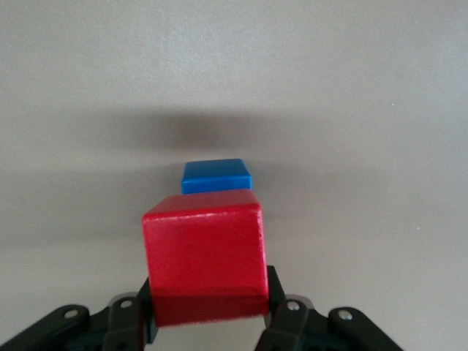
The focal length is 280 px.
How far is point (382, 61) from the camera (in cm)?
23.3
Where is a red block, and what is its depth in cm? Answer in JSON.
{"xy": [205, 243], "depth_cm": 11.9}
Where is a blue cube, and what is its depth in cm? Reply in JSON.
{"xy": [215, 175], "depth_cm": 20.2}
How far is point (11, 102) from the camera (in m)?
0.21
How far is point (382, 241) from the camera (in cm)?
28.6
